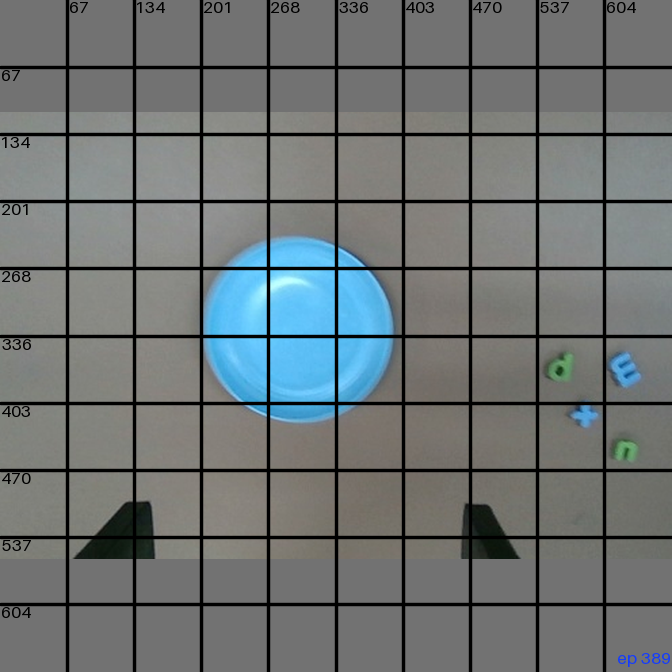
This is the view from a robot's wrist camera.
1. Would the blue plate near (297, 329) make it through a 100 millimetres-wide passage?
no
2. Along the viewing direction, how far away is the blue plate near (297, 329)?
around 581 millimetres
